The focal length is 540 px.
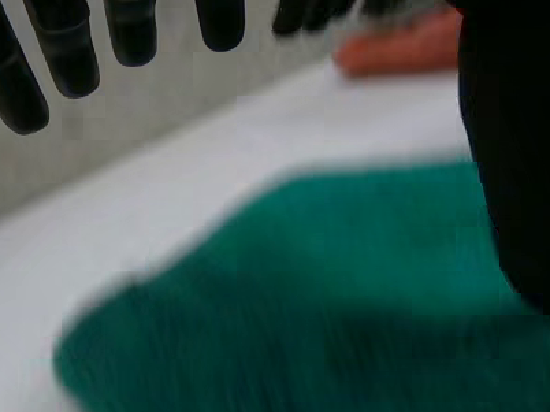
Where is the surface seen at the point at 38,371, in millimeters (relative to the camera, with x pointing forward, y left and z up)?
(252, 117, -82)

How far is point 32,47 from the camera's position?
613mm

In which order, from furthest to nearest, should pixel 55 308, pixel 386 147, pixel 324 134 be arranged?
pixel 324 134 > pixel 386 147 > pixel 55 308

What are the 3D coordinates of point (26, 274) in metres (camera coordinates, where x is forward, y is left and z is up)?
(0.390, 0.187, -0.051)

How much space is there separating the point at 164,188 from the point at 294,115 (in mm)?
177

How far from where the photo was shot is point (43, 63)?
0.621 meters

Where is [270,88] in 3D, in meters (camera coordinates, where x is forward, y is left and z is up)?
(0.824, 0.008, 0.175)

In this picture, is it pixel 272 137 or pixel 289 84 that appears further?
pixel 289 84

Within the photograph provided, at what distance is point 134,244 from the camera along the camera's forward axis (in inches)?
14.69

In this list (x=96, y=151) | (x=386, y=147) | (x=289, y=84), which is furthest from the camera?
(x=289, y=84)

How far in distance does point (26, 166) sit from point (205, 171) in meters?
0.264

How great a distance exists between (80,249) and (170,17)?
438mm

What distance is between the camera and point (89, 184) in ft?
2.070

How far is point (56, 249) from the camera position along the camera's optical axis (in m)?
0.423

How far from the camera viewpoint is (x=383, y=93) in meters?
0.546

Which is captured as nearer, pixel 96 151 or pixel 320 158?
pixel 320 158

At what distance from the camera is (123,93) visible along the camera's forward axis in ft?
2.285

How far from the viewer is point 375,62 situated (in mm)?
579

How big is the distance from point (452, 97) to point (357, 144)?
9.8 cm

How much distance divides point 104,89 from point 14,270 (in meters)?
0.333

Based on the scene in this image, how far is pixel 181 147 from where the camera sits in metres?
0.642

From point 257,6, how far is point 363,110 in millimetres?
391

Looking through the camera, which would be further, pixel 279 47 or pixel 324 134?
pixel 279 47
